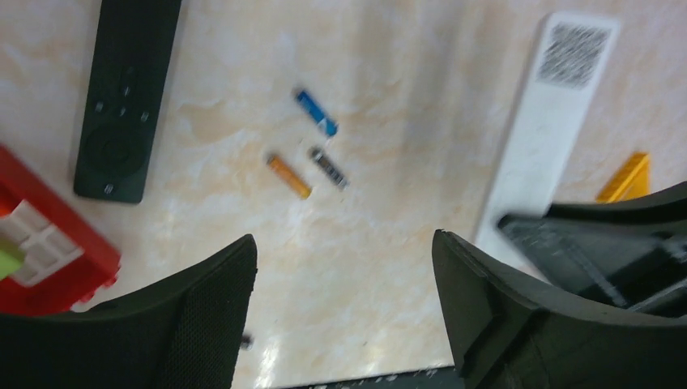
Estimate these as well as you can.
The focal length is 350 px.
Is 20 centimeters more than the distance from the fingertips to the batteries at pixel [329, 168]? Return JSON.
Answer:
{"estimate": true}
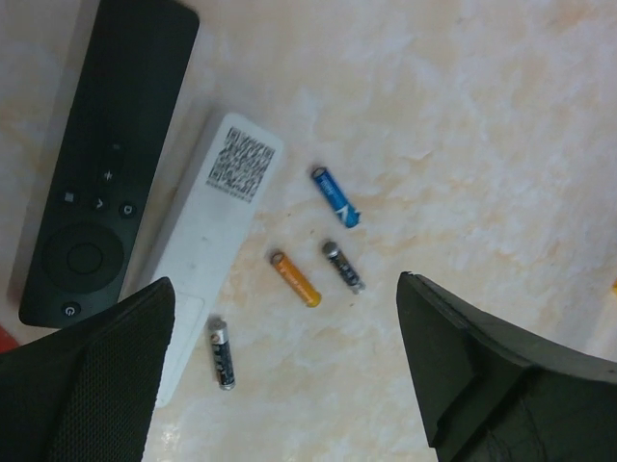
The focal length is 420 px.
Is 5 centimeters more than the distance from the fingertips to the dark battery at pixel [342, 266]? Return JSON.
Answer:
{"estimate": false}
